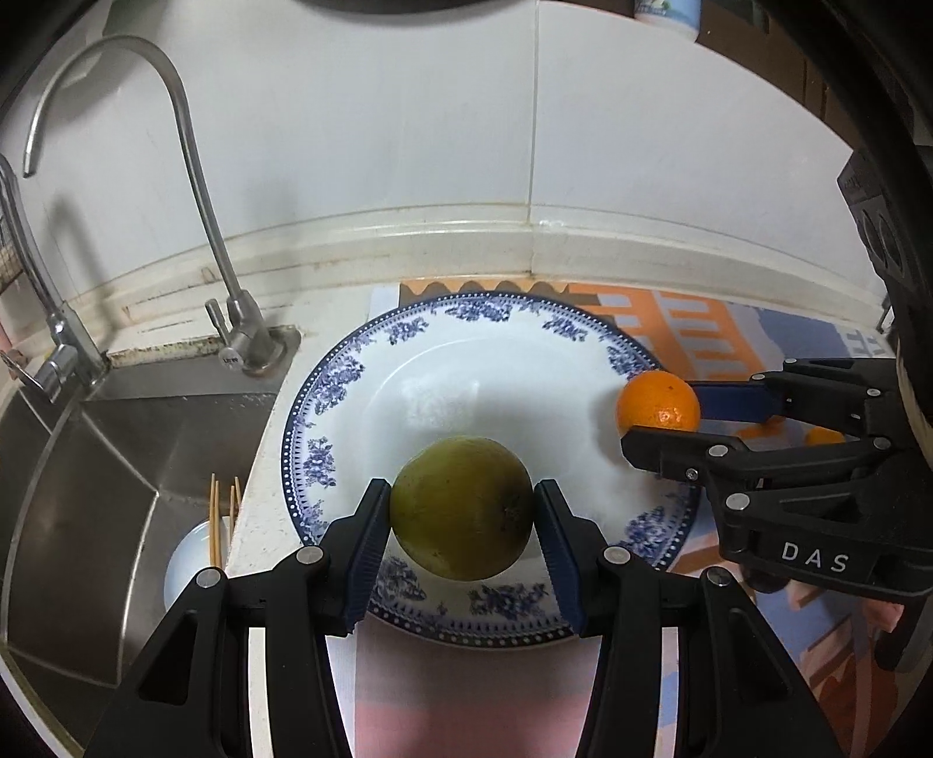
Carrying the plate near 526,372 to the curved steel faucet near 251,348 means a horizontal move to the left in the frame.
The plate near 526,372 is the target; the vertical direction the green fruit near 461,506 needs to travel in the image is up.
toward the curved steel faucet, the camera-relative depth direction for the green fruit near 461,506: farther
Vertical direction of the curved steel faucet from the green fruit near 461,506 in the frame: up
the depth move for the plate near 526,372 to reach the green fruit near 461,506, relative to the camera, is closer
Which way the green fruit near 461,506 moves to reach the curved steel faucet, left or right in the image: left.
